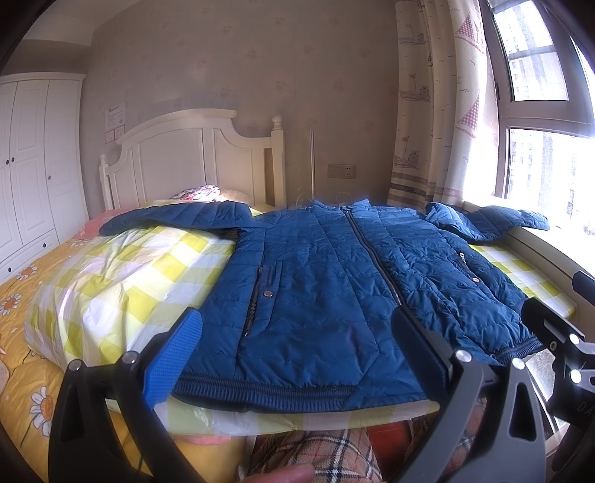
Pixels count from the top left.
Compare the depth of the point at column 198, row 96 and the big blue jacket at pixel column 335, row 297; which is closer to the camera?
Looks like the big blue jacket at pixel column 335, row 297.

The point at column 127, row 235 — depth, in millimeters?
Depth: 442 millimeters.

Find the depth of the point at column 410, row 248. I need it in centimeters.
Somewhere near 41.3 centimeters.

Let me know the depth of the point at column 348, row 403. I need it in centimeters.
Approximately 15.5 centimeters.

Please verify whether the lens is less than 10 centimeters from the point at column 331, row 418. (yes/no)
no

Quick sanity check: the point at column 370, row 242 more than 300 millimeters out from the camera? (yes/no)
yes

